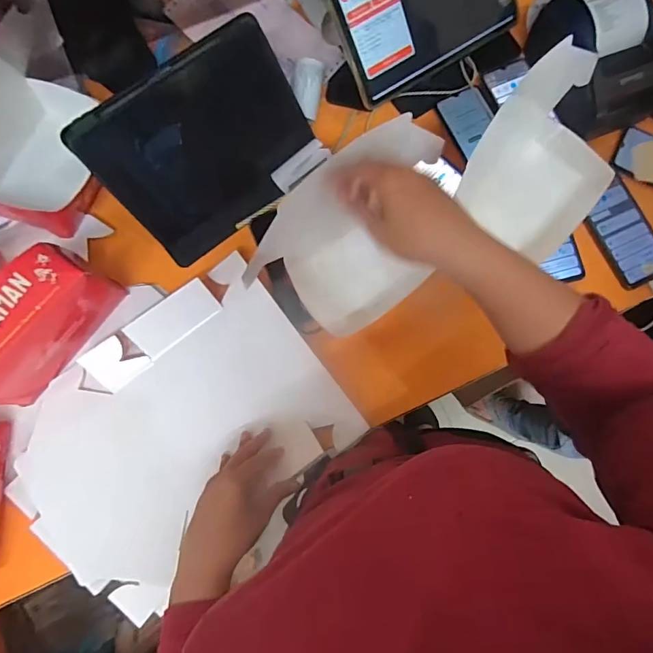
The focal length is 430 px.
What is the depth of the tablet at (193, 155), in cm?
54.4
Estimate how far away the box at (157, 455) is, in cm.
52.6
